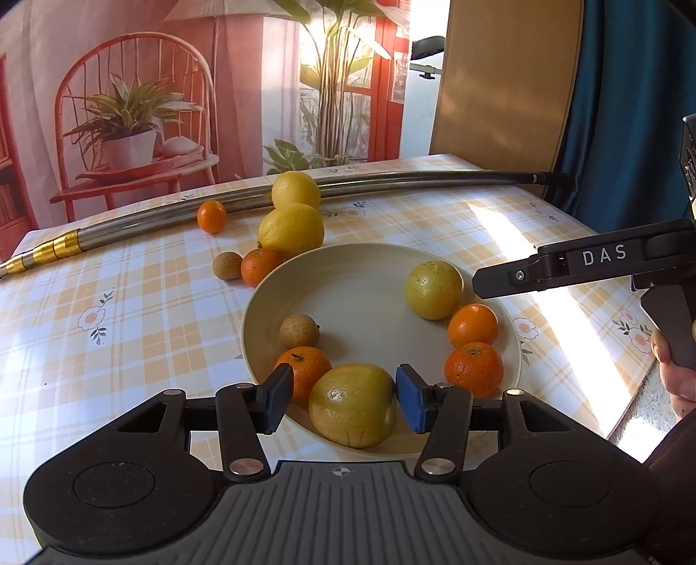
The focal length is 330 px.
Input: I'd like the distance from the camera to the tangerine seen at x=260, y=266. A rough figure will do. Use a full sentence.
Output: From the lens, the tangerine seen at x=260, y=266 is about 262 millimeters away.
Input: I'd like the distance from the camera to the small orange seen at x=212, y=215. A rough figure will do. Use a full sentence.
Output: From the lens, the small orange seen at x=212, y=215 is about 332 millimeters away.
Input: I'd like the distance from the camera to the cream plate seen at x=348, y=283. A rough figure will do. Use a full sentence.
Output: From the lens, the cream plate seen at x=348, y=283 is about 280 millimeters away.
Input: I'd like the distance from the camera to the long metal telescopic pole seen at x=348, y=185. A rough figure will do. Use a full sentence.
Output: From the lens, the long metal telescopic pole seen at x=348, y=185 is about 426 millimeters away.
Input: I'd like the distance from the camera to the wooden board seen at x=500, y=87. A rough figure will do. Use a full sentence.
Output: From the lens, the wooden board seen at x=500, y=87 is about 568 millimeters away.
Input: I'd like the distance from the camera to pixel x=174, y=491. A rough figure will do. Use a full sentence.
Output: From the lens, pixel x=174, y=491 is about 48 millimeters away.
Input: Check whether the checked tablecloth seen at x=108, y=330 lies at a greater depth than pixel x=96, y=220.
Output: no
